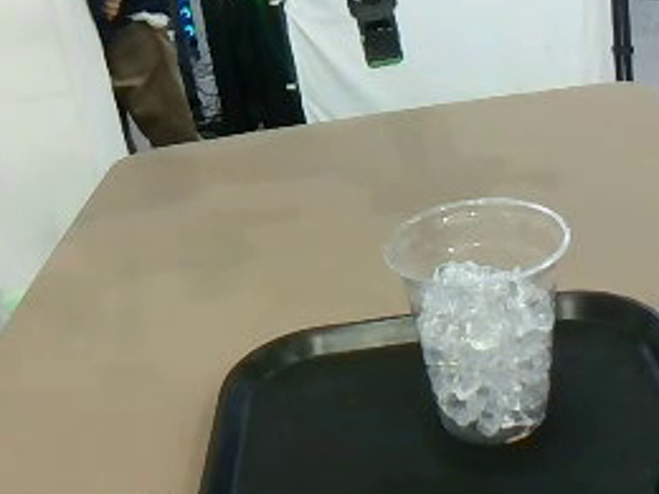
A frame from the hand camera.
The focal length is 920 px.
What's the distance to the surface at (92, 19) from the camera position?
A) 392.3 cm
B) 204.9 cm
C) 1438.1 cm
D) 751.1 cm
B)

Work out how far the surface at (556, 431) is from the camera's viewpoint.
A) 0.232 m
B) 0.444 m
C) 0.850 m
B)

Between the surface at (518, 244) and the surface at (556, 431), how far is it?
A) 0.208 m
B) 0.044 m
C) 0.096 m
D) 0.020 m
C)

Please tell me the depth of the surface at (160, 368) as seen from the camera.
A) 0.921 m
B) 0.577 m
B)

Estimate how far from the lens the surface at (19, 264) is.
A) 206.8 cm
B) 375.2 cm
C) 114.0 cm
A)

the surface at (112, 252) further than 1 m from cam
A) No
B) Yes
A)

